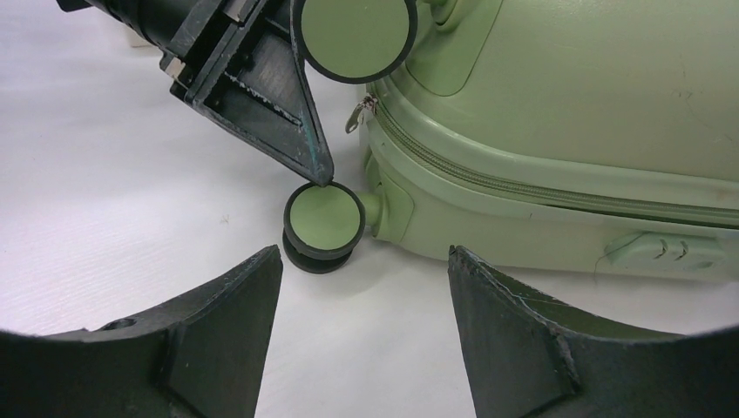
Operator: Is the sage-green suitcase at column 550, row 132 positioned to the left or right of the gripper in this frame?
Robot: right
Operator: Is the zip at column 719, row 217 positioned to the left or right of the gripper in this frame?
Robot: right
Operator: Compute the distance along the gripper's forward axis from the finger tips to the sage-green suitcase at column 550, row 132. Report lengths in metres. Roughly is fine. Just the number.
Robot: 0.07
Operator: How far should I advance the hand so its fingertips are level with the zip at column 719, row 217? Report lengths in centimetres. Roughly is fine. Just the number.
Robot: 6
